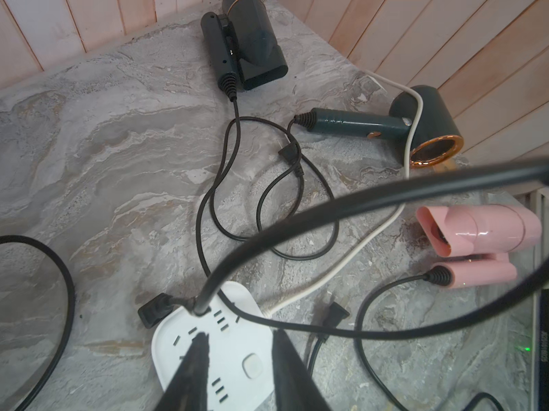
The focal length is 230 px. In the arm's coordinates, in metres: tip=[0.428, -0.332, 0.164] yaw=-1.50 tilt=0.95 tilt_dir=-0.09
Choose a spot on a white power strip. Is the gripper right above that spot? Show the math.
White power strip: at (235, 359)
Where the gripper would land: (206, 335)
Offset right in the picture: about 0.022 m
Offset up in the picture: about -0.017 m
Picture right, in the arm's axes = (cos(yaw), sin(yaw)) = (cos(-1.50), sin(-1.50)) = (0.071, -0.997)
Picture up, in the arm's axes = (-sin(yaw), cos(yaw)) = (0.997, 0.071)
Move = offset right * picture right + offset up * picture up = 0.022 * (0.071, -0.997) + (-0.017) * (0.997, 0.071) = (-0.015, -0.023) m
Target = tip + move = (0.428, -0.332) + (-0.015, -0.023) = (0.413, -0.355) m
Length of the move = sqrt((-0.015)^2 + (-0.023)^2) = 0.027 m
Lined up (within 0.02 m)? 0.027 >= 0.02, so no
